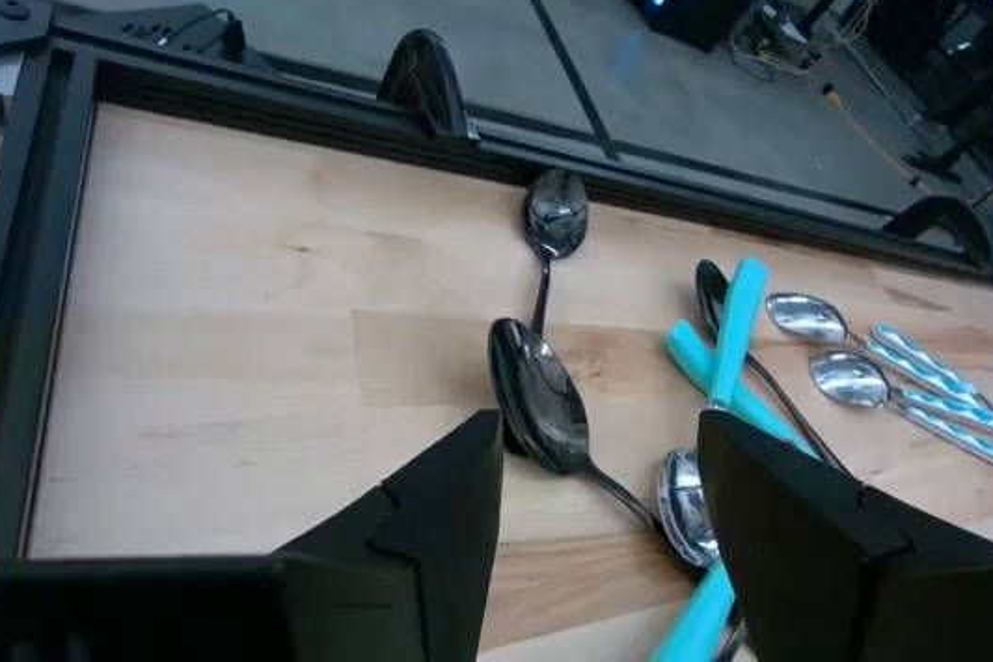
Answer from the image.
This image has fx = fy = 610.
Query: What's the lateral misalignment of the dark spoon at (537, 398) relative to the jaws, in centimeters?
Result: left by 1.4
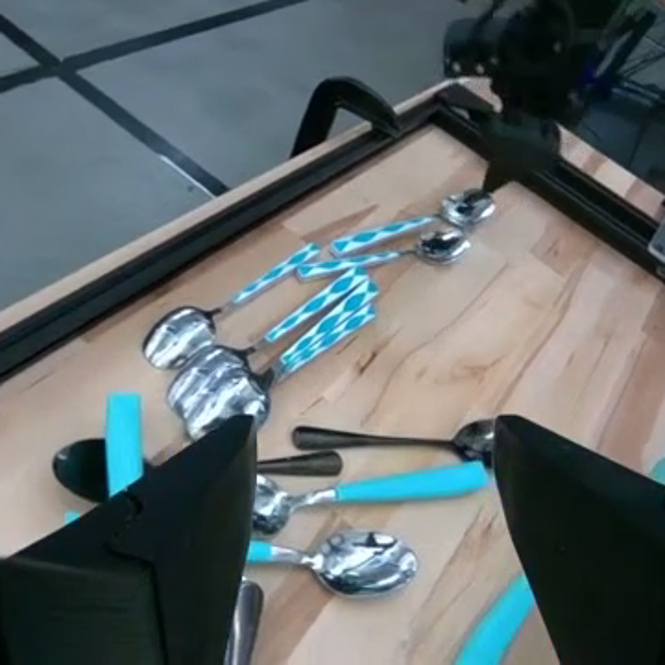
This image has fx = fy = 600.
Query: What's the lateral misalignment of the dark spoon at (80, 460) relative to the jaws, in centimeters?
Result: left by 14.0
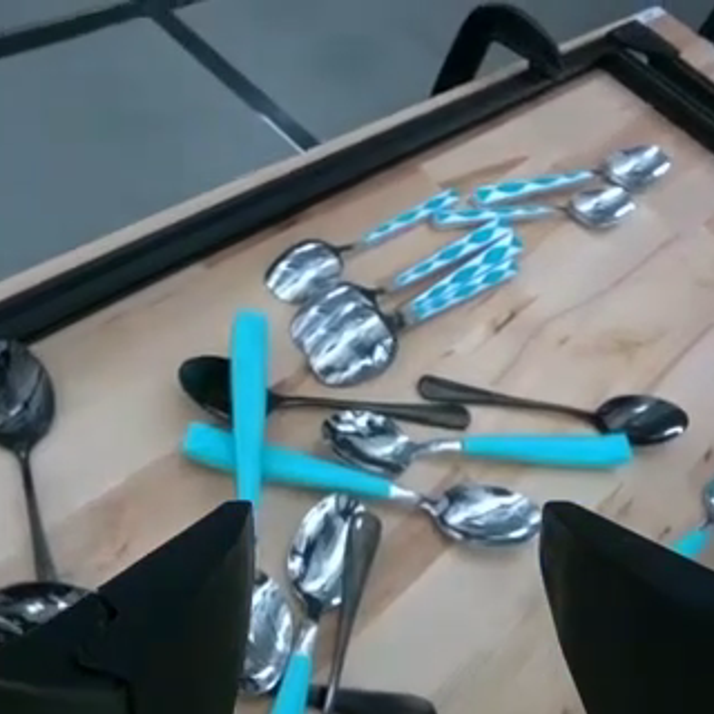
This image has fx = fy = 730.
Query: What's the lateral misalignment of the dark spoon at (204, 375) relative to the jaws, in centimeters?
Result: left by 7.8
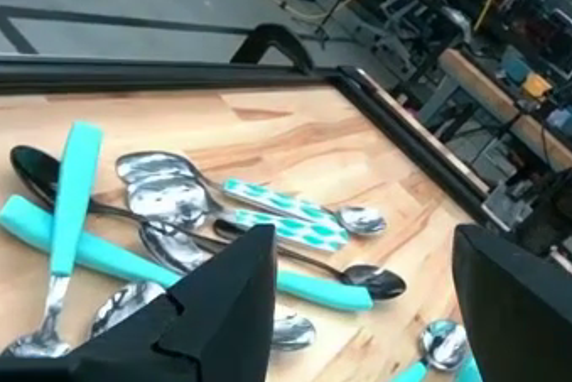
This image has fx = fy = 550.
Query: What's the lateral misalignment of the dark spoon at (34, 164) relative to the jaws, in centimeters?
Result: left by 16.8
